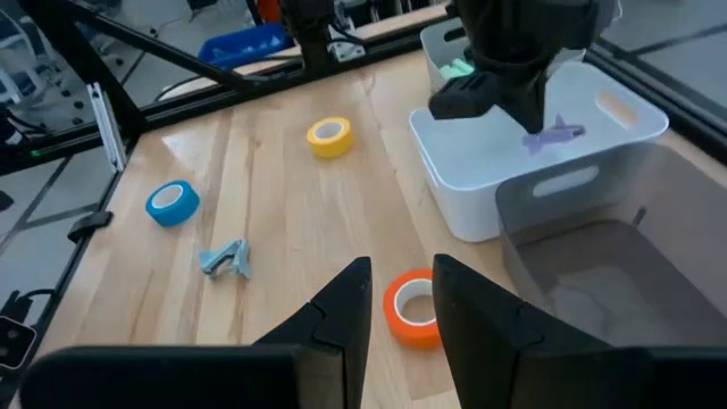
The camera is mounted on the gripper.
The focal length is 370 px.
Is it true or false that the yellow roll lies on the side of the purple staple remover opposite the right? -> True
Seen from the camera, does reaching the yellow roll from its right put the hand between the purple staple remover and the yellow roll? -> Yes
